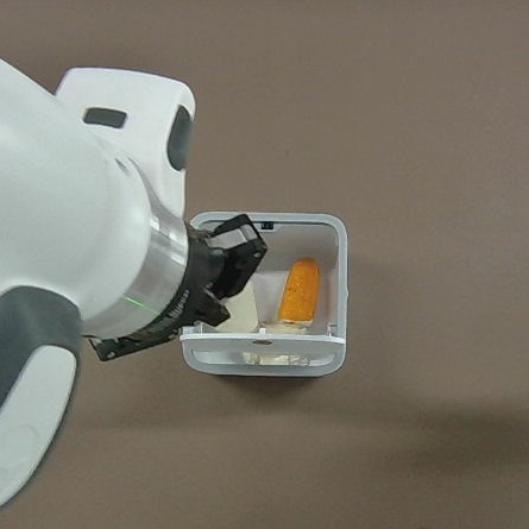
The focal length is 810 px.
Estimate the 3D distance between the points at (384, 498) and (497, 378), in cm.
17.7
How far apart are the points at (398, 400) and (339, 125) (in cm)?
31.1
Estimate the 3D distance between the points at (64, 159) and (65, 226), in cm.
2.4
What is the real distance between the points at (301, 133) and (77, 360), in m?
0.63
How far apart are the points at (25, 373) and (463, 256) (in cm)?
67.0
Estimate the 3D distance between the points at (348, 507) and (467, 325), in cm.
23.3
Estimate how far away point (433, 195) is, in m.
0.90
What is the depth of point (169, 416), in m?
0.86
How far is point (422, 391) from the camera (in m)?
0.87
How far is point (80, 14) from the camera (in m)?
0.93
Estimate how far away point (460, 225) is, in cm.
89.4
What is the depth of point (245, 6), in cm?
92.9
